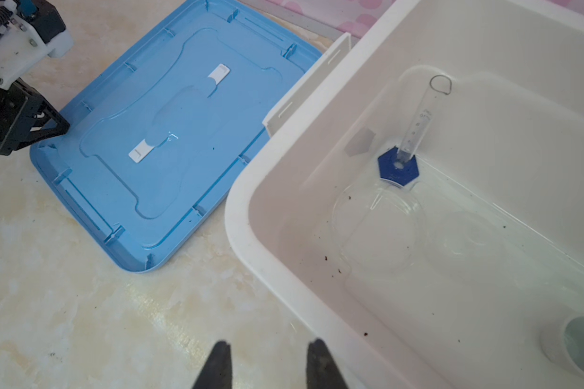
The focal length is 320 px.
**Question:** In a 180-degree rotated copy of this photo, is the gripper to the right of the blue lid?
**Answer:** No

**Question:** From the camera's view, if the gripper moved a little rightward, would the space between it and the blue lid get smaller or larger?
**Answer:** Larger

